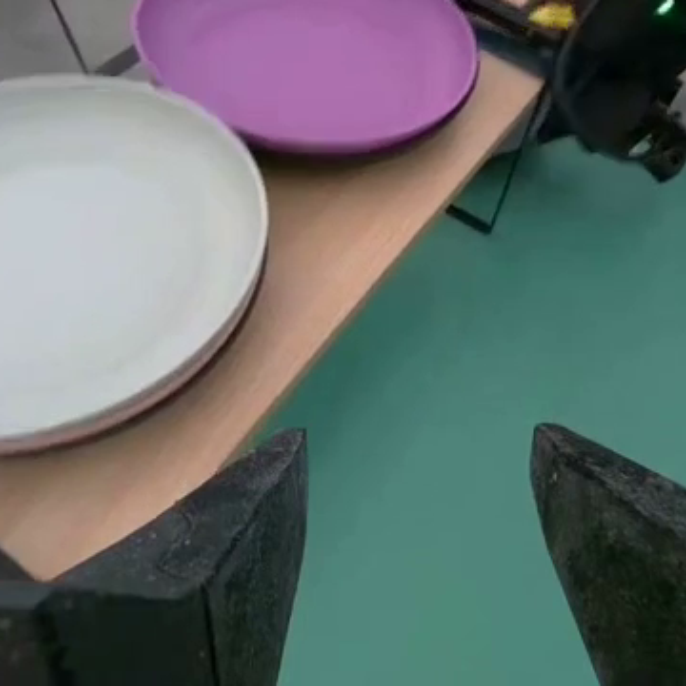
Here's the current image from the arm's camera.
left or right to line up w/ the pink plate at (328, 77)?
Answer: left
how far do I still have to push forward to be even with the white plate at (12, 263)
(Unit: cm) Just the number.
Answer: 17.5
what depth is the pink plate at (328, 77) at
(Unit: cm) Just the number.
Answer: 35.5
From the jaws, how far left or right is the white plate at (12, 263)? (Unit: cm) Just the number. Use signs: + is right.
Answer: -17.4
